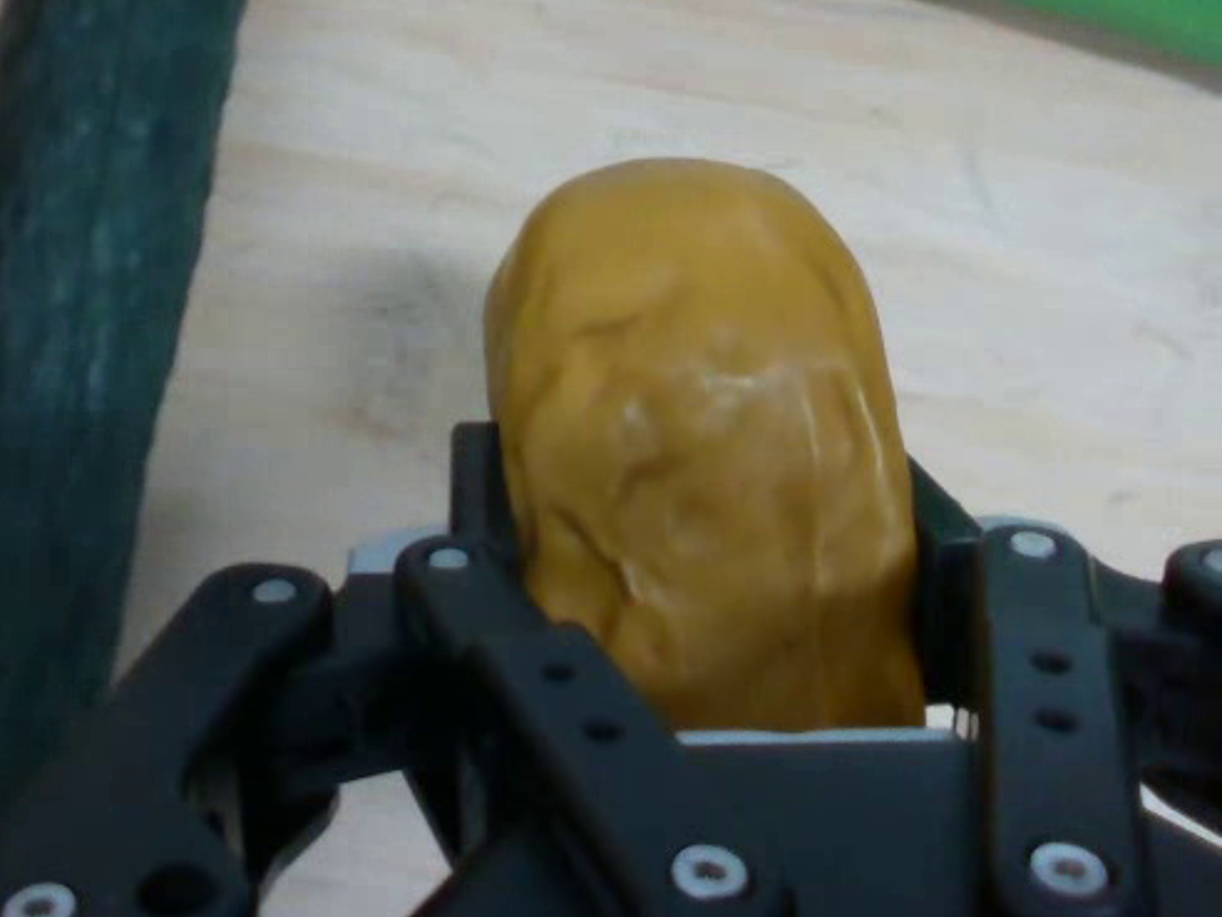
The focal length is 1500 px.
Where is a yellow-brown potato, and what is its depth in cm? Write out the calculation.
Pixel: (689, 376)
Endpoints: (511, 494), (896, 419)
Apparent span = √((896 − 511)² + (494 − 419)²) = 392 px
Real span ≈ 4.3 cm
Depth = focal length × real span / apparent span = 1500 × 4.3 / 392 = 16.5 cm
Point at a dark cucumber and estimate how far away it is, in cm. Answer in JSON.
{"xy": [88, 180], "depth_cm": 23.6}
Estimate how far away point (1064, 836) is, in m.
0.096
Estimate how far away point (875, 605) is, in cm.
15.6
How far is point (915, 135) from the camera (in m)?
0.271
